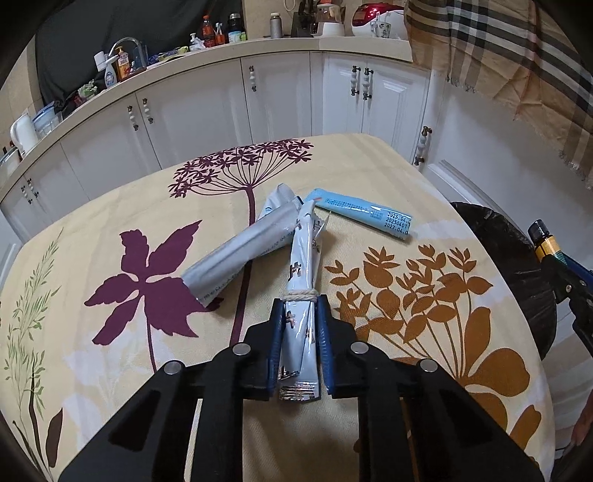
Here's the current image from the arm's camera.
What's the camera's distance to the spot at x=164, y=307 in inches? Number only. 5
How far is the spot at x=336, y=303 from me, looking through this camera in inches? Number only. 5
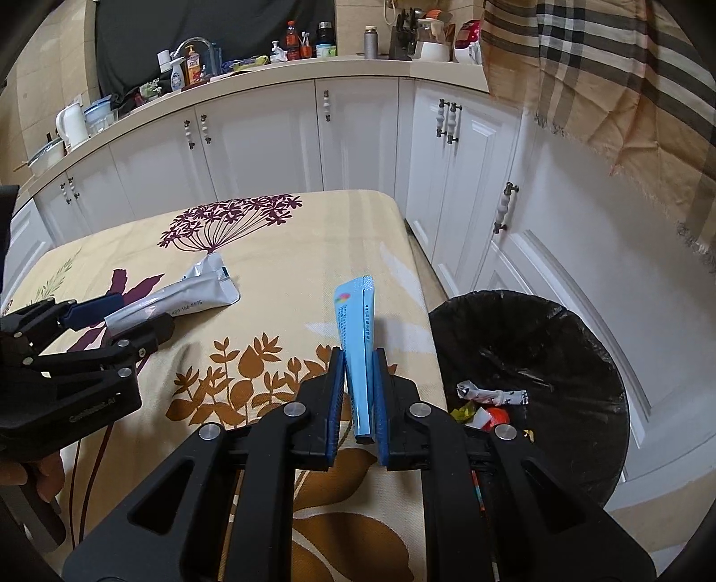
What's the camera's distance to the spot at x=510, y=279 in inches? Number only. 21
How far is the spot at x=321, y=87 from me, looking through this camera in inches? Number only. 29
